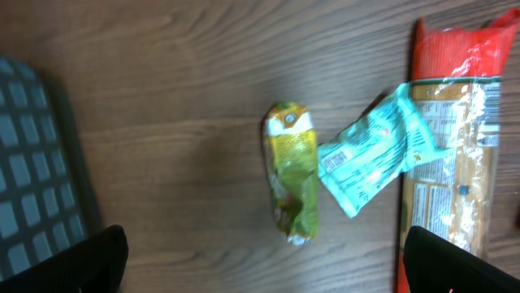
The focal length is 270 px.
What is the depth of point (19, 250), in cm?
21.5
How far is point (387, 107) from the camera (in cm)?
25.6
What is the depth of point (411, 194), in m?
0.276
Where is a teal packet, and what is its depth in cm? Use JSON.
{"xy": [385, 145], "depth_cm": 26.5}
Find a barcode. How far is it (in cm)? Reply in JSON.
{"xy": [336, 159], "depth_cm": 27.9}
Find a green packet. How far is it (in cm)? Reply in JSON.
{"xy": [289, 133], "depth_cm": 24.9}
